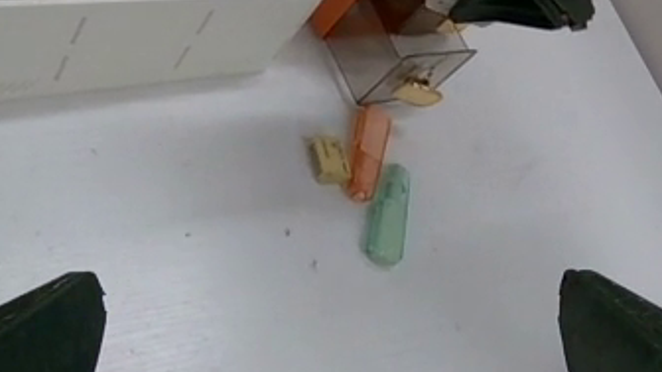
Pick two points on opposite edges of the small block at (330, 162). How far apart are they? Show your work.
Physical size ≈ 3.5 cm
Endpoints: (324, 137), (336, 184)
Apparent size = √((336 − 324)² + (184 − 137)²) = 49 px
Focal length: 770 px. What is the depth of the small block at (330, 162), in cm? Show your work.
Depth = focal length × physical size ÷ apparent size = 770 × 3.5 ÷ 49 = 55.0 cm
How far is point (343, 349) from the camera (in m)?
0.488
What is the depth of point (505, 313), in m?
0.583
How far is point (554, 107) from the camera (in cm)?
75.1
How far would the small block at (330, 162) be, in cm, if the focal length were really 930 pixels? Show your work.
Depth = focal length × physical size ÷ apparent size = 930 × 3.5 ÷ 49 = 66.4 cm
